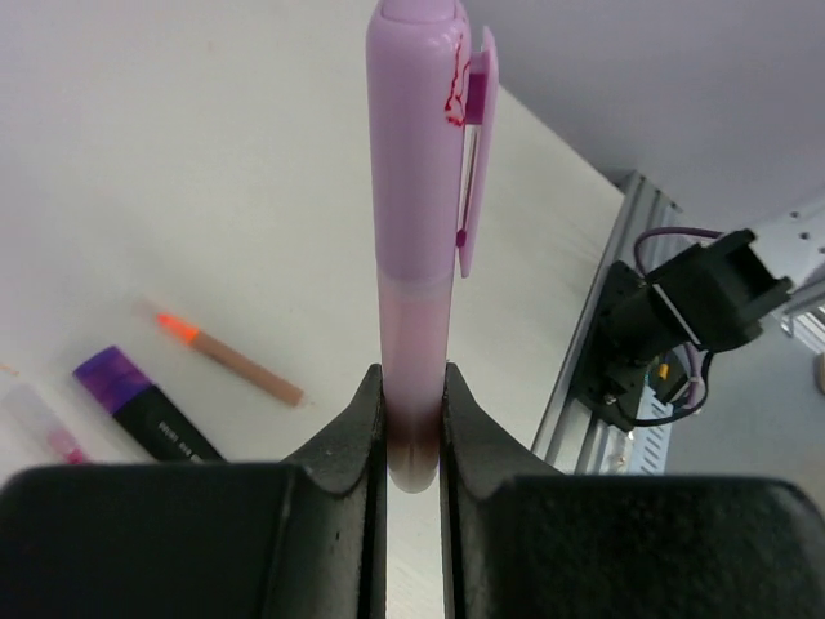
Prompt: In a left-to-right scan of the image, is the lilac cap at <110, 377> met after or before the midpoint?
Response: before

Prompt: To separate the pink pen at <433, 89> from the lilac cap at <110, 377> by inserting the gripper between them, on which side of the lilac cap at <110, 377> does it enter in the image, right or left?
Response: right

Prompt: Assuming identical actual sizes, which would cover fewer pixels: the orange pen at <210, 347> or the pink pen at <433, 89>?
Response: the orange pen

Prompt: A robot ignoring depth compares the image sizes of the lilac cap at <110, 377> and the pink pen at <433, 89>. Would it overestimate or underestimate the true size of the pink pen at <433, 89> relative to the lilac cap at <110, 377>?
Response: overestimate

Prompt: Were this image turned on its side clockwise, would the orange pen at <210, 347> be shown above or below the pink pen at <433, 89>?
Response: above

Prompt: In image coordinates where y increases downward, which object has the bigger y value: the lilac cap at <110, 377> or the pink pen at <433, 89>?
Response: the lilac cap

